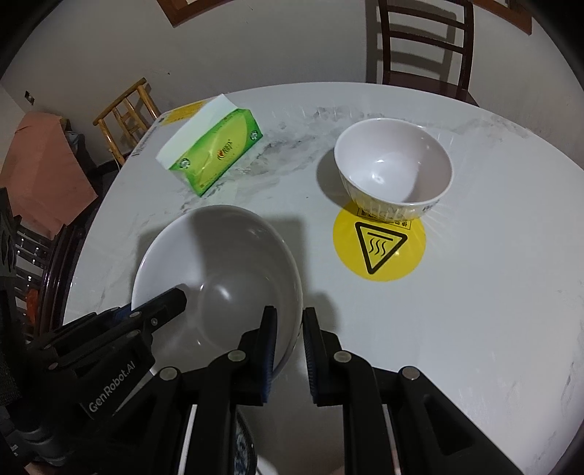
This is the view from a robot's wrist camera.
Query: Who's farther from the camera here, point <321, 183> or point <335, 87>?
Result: Point <335, 87>
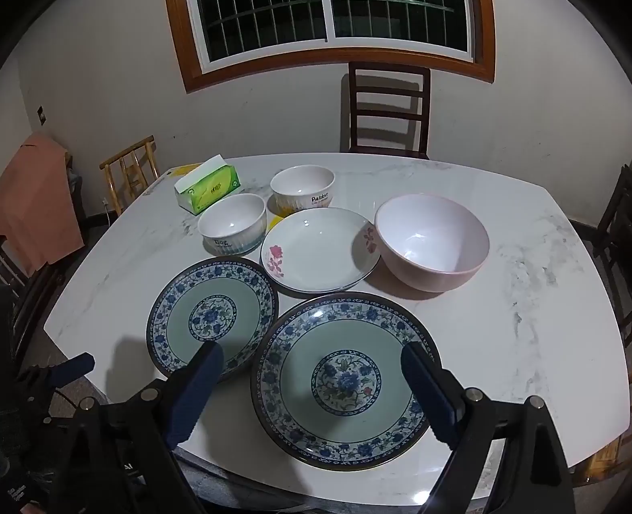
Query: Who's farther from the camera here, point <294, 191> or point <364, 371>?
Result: Point <294, 191>
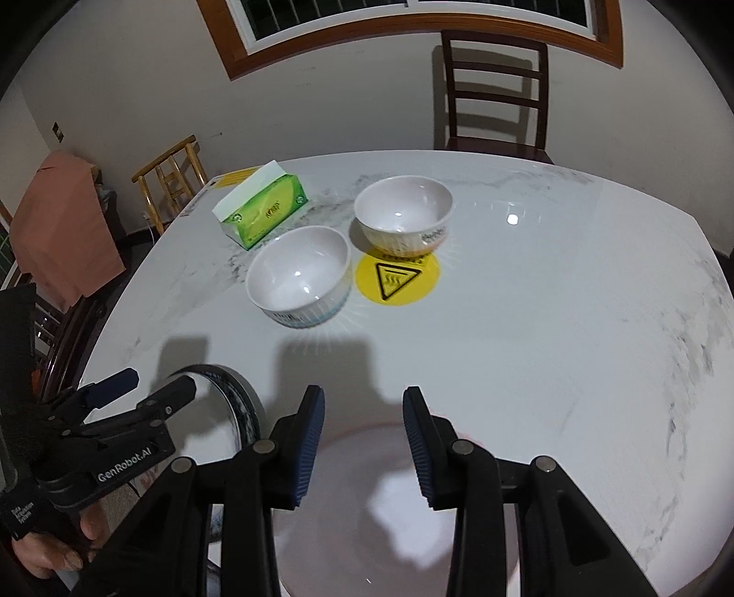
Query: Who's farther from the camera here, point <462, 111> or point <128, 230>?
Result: Point <128, 230>
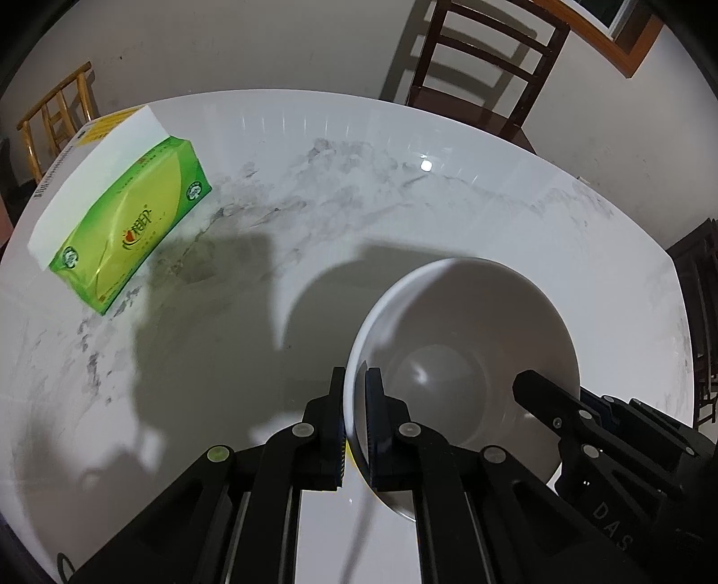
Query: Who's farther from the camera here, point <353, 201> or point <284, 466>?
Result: Point <353, 201>
